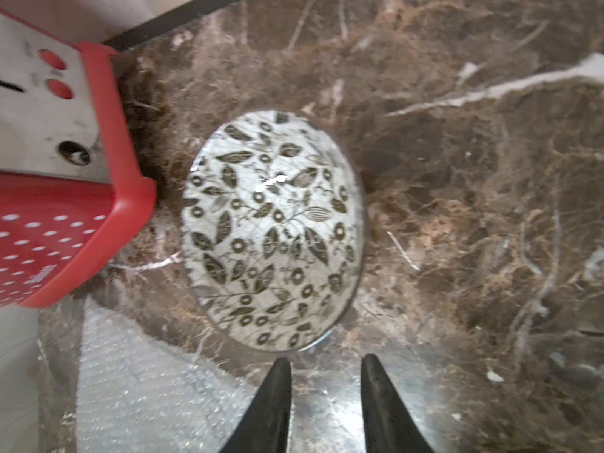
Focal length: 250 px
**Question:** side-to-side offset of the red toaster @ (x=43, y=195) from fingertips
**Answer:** Left by 0.193 m

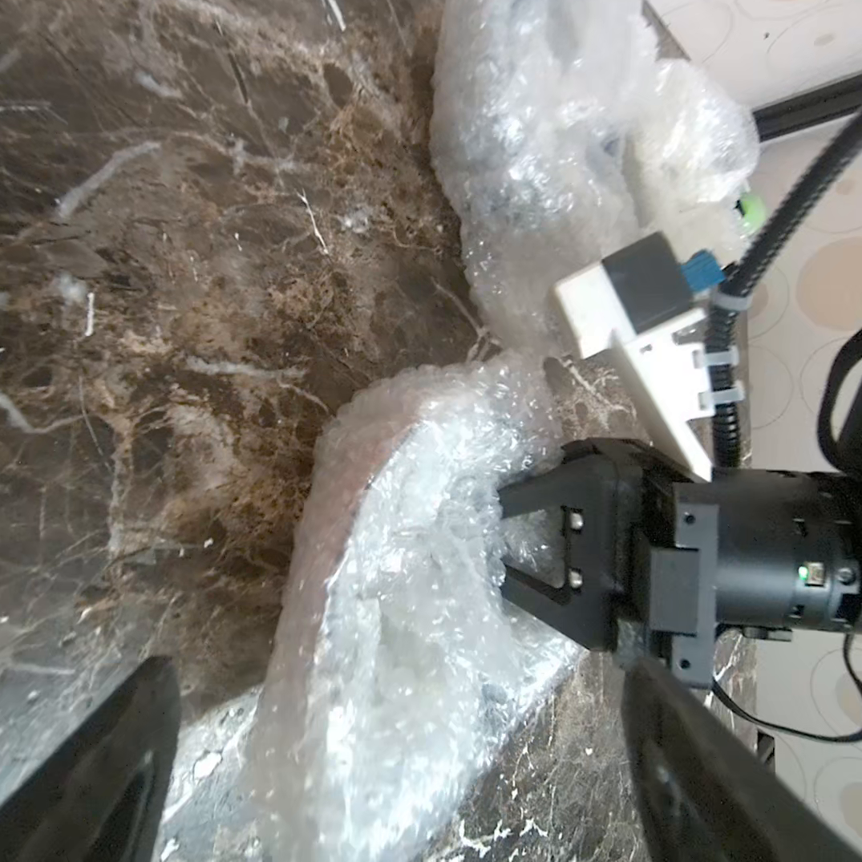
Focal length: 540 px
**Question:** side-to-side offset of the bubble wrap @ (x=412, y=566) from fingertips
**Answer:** Right by 0.004 m

